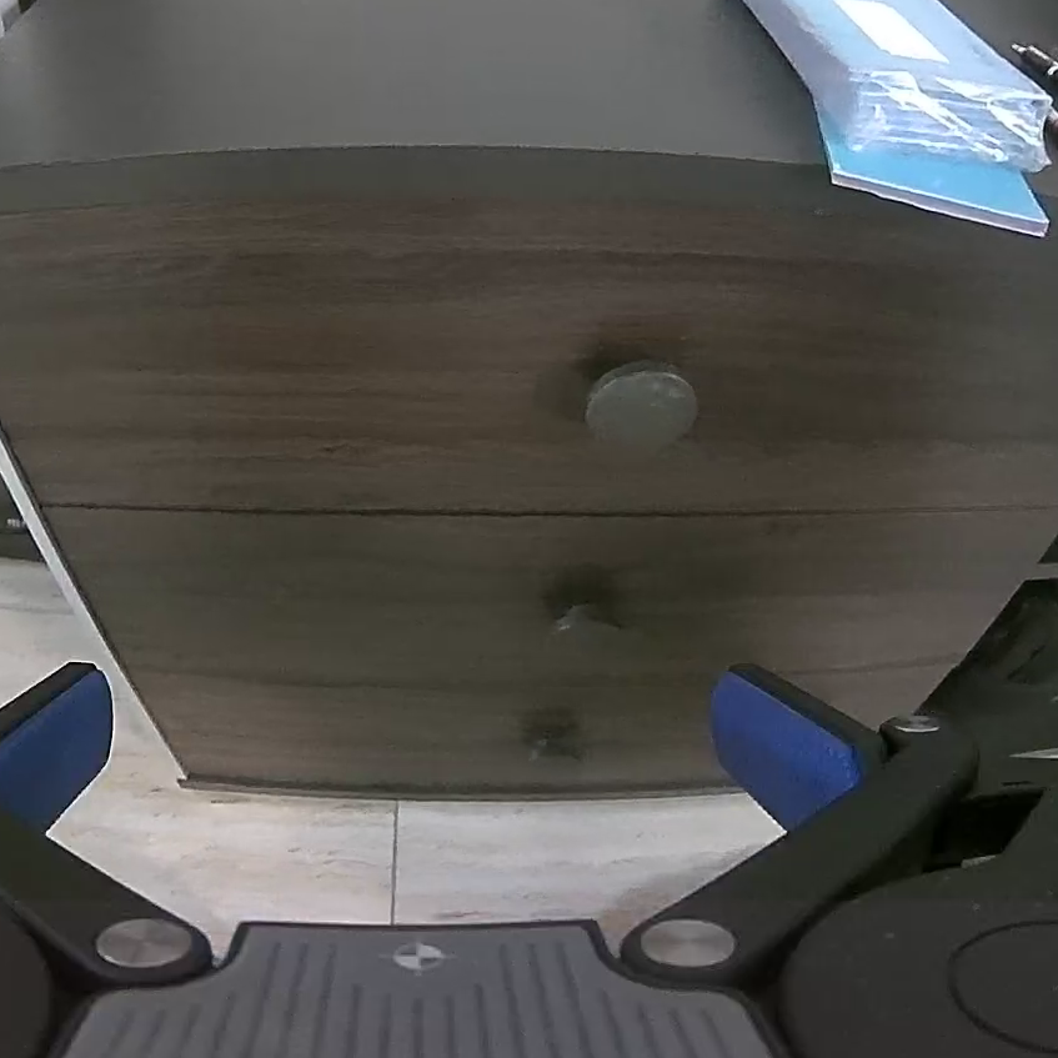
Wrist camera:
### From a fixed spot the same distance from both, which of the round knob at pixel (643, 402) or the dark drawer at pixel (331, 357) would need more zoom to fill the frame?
the round knob

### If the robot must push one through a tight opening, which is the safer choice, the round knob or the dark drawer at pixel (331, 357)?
the round knob

